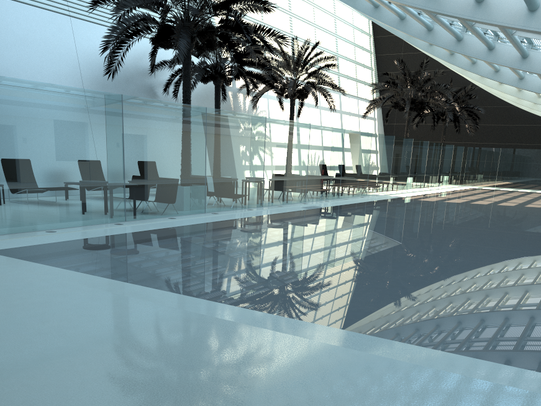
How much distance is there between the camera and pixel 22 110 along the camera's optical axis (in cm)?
997

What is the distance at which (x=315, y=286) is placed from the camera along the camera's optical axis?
6.99 metres

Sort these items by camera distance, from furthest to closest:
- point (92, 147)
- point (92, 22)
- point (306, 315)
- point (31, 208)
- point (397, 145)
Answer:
point (397, 145) → point (92, 22) → point (92, 147) → point (31, 208) → point (306, 315)

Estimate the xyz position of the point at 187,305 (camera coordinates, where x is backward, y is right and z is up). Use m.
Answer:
(-5.74, -0.89, -1.09)

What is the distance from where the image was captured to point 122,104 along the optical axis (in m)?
12.0

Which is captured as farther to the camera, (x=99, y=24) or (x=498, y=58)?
(x=99, y=24)

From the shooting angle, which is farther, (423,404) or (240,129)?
(240,129)

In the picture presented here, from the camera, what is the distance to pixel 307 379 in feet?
12.5

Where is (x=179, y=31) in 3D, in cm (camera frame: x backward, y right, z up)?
(-1506, -234, 431)

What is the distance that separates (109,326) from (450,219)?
1323 centimetres

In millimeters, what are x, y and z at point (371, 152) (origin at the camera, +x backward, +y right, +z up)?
(-24138, 4316, 2085)

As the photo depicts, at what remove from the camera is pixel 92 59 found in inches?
785

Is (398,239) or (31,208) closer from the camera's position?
(31,208)

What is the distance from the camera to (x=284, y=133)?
17774mm

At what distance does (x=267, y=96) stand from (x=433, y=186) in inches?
449

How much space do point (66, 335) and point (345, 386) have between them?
245cm

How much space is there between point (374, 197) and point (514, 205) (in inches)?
228

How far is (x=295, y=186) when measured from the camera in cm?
1866

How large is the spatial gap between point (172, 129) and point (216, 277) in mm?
6830

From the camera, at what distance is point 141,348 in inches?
170

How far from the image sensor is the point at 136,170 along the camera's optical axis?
12.4m

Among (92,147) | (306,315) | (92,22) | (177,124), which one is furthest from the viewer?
(92,22)

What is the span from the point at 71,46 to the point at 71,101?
943 cm
